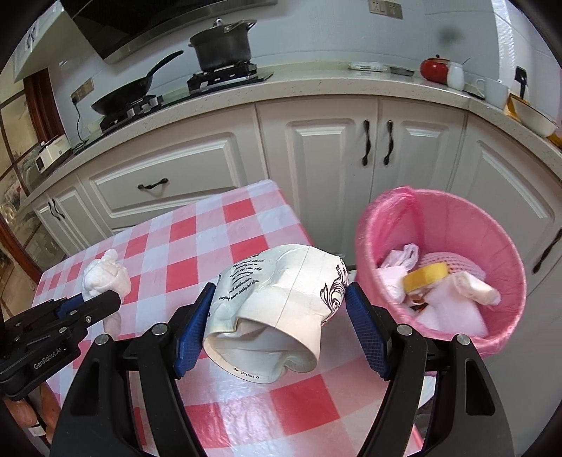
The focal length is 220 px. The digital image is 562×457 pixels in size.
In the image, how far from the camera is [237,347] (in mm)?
89

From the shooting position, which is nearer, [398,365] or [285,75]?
[398,365]

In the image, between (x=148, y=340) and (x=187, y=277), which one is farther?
(x=187, y=277)

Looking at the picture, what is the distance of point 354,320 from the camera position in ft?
0.332

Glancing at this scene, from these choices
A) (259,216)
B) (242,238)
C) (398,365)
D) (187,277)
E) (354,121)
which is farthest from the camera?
(354,121)

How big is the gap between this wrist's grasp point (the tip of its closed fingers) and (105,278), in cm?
14.8

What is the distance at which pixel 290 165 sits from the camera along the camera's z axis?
55.3cm

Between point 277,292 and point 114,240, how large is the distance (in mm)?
499

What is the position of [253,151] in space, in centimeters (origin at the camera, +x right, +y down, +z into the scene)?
(-7.5, -20.6, 52.5)

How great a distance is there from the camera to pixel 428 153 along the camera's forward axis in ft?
1.619

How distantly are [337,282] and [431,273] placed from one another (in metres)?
0.207

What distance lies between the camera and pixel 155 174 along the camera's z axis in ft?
1.842

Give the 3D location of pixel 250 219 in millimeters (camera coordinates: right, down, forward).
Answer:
(-57, -22, 376)

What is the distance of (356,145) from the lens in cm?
50.3

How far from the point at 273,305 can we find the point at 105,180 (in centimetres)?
81.8

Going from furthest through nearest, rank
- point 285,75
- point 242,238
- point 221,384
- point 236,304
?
1. point 285,75
2. point 242,238
3. point 221,384
4. point 236,304

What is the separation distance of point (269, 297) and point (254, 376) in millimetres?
47

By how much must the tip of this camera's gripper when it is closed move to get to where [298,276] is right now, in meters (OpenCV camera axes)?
(0.006, -0.017, -0.033)

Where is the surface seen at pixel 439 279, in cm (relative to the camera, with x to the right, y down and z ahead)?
(20.6, 6.2, 22.4)

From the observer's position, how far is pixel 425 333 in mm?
132

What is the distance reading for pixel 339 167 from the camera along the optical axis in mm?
555

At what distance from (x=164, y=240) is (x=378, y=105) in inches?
21.92

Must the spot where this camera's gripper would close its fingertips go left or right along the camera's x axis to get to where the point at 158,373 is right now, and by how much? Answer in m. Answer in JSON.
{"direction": "left", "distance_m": 0.041}

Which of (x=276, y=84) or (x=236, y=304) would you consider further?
(x=276, y=84)

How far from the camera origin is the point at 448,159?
49.0cm

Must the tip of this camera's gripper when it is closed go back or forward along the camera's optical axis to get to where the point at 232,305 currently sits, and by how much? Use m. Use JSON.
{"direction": "back", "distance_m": 0.039}

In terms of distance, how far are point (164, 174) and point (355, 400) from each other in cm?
68.0
